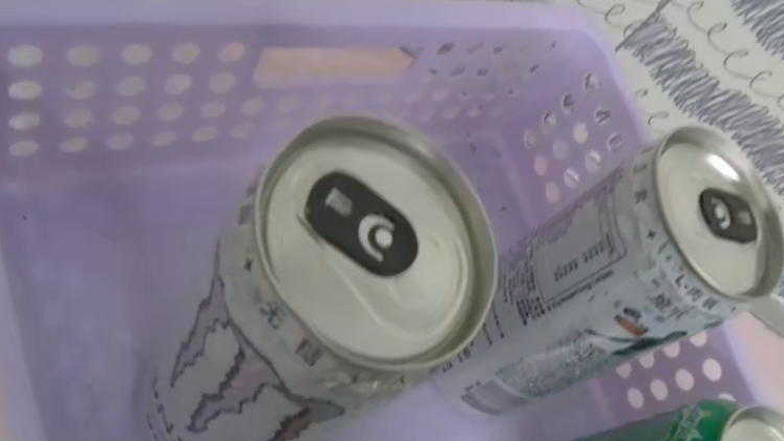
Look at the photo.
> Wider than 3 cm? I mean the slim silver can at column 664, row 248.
Yep.
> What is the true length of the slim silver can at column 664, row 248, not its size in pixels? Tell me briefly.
Best guess, 14.7 cm.
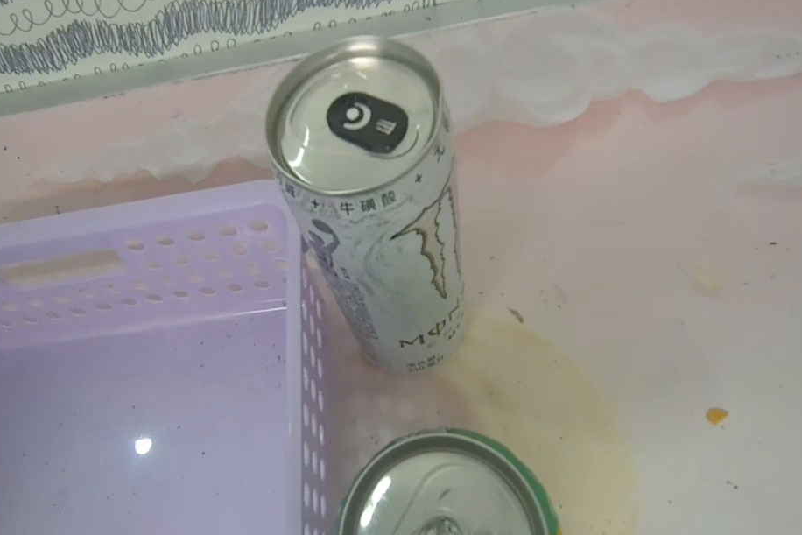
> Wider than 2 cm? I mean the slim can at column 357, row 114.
Yep.
